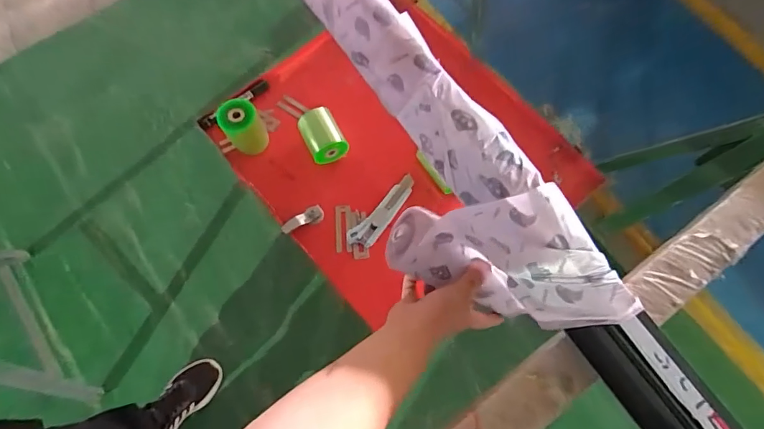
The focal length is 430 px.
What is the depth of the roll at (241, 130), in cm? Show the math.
Edge pixels: (227, 100), (259, 153)
Real size ≈ 10.0 cm
Size in pixels = √((259 − 227)² + (153 − 100)²) = 62 px
Depth = focal length × real size ÷ size in pixels = 430 × 10.0 ÷ 62 = 69.4 cm
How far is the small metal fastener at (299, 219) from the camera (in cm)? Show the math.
Edge pixels: (281, 227), (323, 211)
Real size ≈ 7.1 cm
Size in pixels = √((323 − 281)² + (227 − 211)²) = 45 px
Depth = focal length × real size ÷ size in pixels = 430 × 7.1 ÷ 45 = 67.8 cm
